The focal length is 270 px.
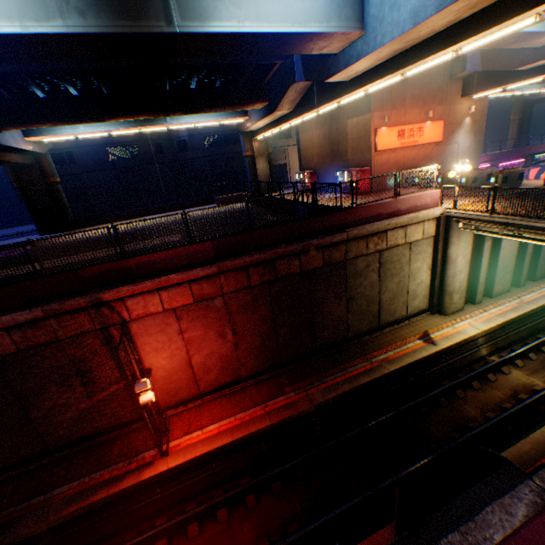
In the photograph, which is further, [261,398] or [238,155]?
[238,155]

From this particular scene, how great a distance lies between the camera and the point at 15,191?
1307 inches

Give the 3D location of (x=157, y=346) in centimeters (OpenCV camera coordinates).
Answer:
(-472, 302, 1116)

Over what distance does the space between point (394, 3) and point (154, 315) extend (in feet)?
46.0

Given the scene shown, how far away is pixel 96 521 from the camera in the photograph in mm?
9336

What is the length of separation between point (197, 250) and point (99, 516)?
977cm

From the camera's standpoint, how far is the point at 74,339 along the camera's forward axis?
9.96m

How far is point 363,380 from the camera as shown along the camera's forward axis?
12.4m

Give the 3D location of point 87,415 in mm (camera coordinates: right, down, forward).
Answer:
(-7477, 5758, 11000)

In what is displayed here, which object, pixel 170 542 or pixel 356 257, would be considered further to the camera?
pixel 356 257

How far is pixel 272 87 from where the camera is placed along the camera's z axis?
19234mm

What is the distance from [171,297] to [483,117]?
97.8 feet

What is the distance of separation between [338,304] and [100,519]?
12.4 m

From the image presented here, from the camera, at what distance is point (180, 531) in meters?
9.09

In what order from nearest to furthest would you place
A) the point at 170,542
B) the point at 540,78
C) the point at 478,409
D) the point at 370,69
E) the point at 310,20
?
the point at 170,542 → the point at 310,20 → the point at 478,409 → the point at 370,69 → the point at 540,78

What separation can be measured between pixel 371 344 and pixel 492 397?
17.6 ft

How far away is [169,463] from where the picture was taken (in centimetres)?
1004

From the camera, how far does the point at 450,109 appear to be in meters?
22.4

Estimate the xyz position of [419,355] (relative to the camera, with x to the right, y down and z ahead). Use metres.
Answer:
(7.20, 4.07, 13.36)

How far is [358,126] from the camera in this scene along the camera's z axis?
2155 cm

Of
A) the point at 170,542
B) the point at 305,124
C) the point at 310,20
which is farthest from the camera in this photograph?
the point at 305,124

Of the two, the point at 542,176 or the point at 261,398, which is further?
the point at 542,176

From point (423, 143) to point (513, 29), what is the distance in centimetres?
1548
